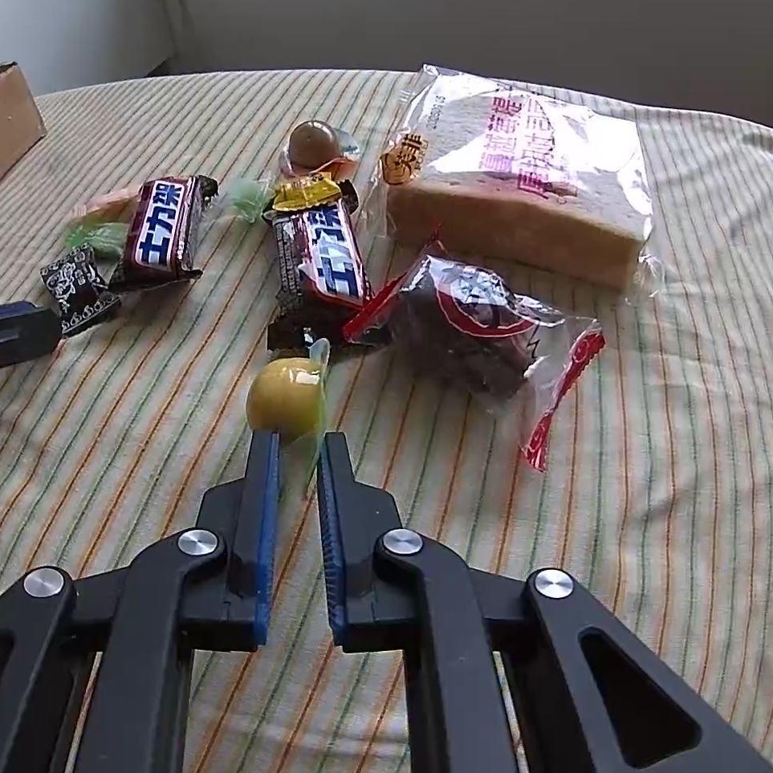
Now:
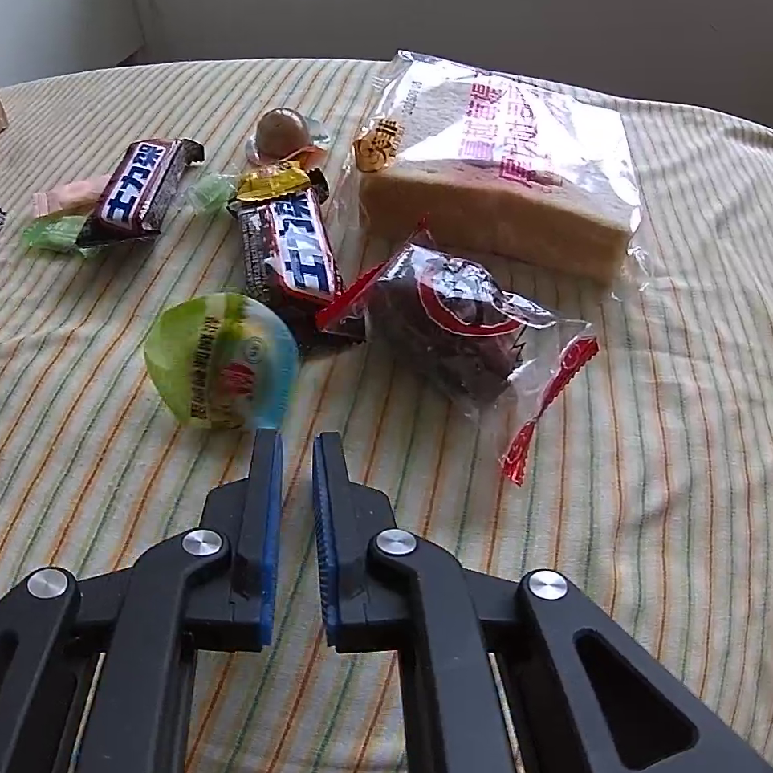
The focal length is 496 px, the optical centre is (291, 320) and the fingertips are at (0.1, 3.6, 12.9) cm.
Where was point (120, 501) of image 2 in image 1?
[161, 488]
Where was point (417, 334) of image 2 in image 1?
[437, 338]
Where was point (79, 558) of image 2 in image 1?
[121, 541]
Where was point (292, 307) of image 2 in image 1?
[324, 310]
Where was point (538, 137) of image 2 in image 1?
[555, 150]
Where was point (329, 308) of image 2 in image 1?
[358, 314]
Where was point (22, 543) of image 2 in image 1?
[66, 528]
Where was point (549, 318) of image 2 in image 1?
[559, 316]
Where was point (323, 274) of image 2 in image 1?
[353, 280]
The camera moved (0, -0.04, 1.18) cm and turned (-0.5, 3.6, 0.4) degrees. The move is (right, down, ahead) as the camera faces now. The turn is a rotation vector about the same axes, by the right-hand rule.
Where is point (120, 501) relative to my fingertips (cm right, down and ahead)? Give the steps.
Same point in image 1: (161, 488)
Lens distortion: too large to triangulate
Depth by eye ≈ 12.6 cm
Right of the camera ≈ -4.8 cm
Down from the camera ≈ 5.0 cm
From the fingertips = (right, down, depth) - fingertips = (-4.8, 5.0, 12.6) - (0.1, 3.6, 12.9) = (-4.9, 1.4, -0.3) cm
Is that point where the fingertips would close? maybe
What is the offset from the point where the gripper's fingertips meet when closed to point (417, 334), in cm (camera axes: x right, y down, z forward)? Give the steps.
Same point in image 1: (437, 338)
Lens distortion: too large to triangulate
Depth by eye ≈ 12.5 cm
Right of the camera = (x - centre x) · depth / focal length = (417 - 291) · 12.5 / 496 = 3.2 cm
Down from the camera = (y - centre y) · depth / focal length = (334 - 320) · 12.5 / 496 = 0.4 cm
From the fingertips = (right, down, depth) - fingertips = (3.2, 0.4, 12.5) - (0.1, 3.6, 12.9) = (3.1, -3.2, -0.4) cm
Is that point where the fingertips would close? no
